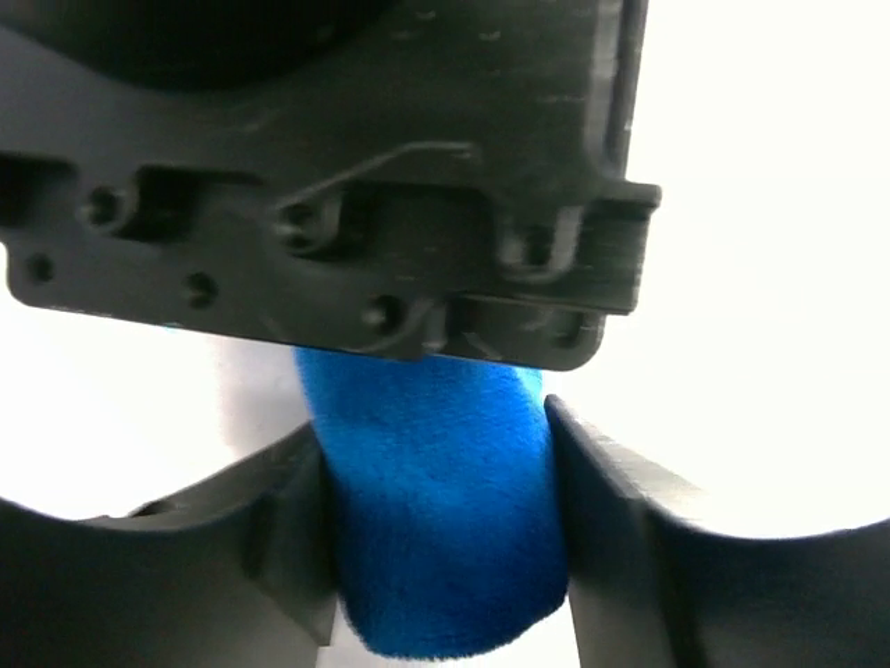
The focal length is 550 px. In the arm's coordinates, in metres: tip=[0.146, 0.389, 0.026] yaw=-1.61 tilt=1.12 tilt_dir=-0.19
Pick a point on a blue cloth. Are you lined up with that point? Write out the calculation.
Blue cloth: at (437, 441)
Spot straight below the gripper: (435, 413)
Gap right in the image ≈ -0.016 m
Gap up in the image ≈ -0.012 m
Image right, in the arm's axes = (cos(yaw), sin(yaw)) = (cos(-1.61), sin(-1.61)) = (-0.039, -0.999)
Image up, in the arm's axes = (-sin(yaw), cos(yaw)) = (0.999, -0.039)
Move = gap right × image right + gap up × image up = -0.016 × (-0.039, -0.999) + (-0.012) × (0.999, -0.039) = (-0.011, 0.016) m
Target = tip + move = (0.146, 0.389) + (-0.011, 0.016) = (0.135, 0.405) m
Length of the move = √((-0.011)² + 0.016²) = 0.019 m
Lined up (within 0.02 m)? 0.019 < 0.02, so yes
